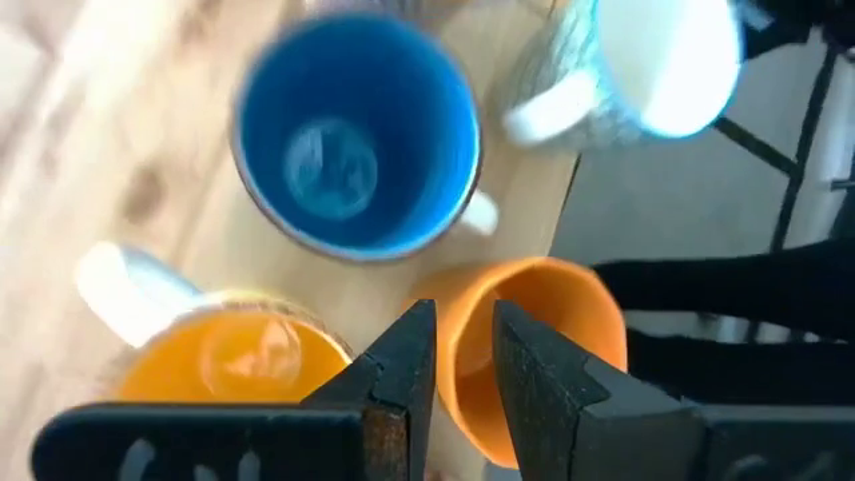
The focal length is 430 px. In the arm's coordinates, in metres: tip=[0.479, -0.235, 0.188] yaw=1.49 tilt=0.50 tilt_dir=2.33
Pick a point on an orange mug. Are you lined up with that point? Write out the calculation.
Orange mug: pixel (568, 314)
Where the gripper would land: (361, 280)
Offset right in the image ≈ 0.091 m
Offset up in the image ≈ -0.014 m
Image right, in the arm's axes = (cos(yaw), sin(yaw)) = (cos(1.49), sin(1.49)) = (0.081, 0.997)
Image up, in the arm's axes = (-sin(yaw), cos(yaw)) = (-0.997, 0.081)
Move = offset right × image right + offset up × image up = 0.091 × (0.081, 0.997) + (-0.014) × (-0.997, 0.081) = (0.021, 0.090) m
Goal = tip + move = (0.479, -0.235) + (0.021, 0.090) = (0.500, -0.145) m
Length of the move = √(0.021² + 0.090²) = 0.092 m
Lined up (within 0.02 m)? 0.092 ≥ 0.02, so no
